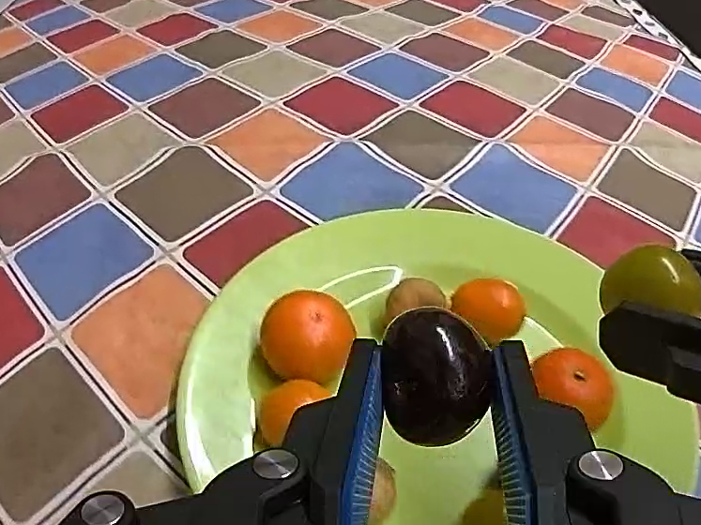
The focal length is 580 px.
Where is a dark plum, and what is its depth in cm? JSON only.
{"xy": [434, 362], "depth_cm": 10.9}
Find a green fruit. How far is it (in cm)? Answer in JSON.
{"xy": [659, 277], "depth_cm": 14.0}
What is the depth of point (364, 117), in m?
0.419
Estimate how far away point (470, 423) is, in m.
0.113
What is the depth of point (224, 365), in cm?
22.0
